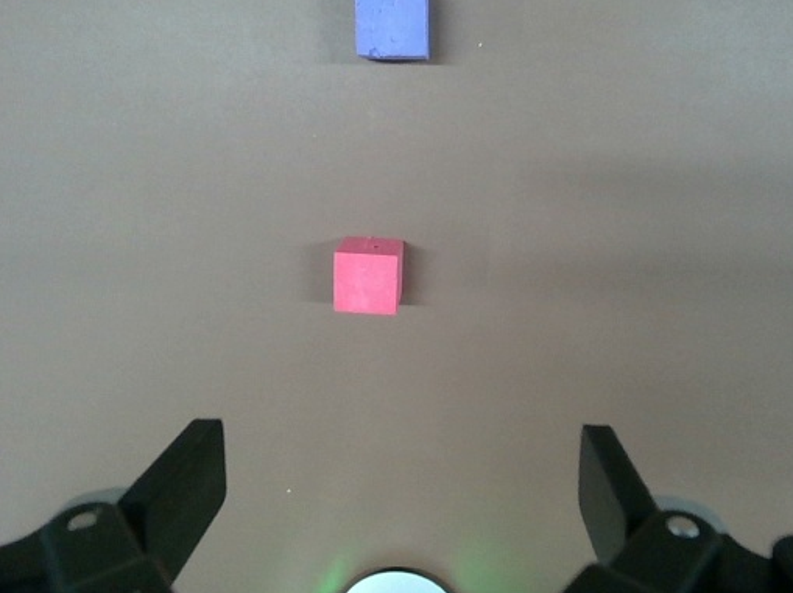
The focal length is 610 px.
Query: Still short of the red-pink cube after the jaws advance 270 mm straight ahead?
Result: yes
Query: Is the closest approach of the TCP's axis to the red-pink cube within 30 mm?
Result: no
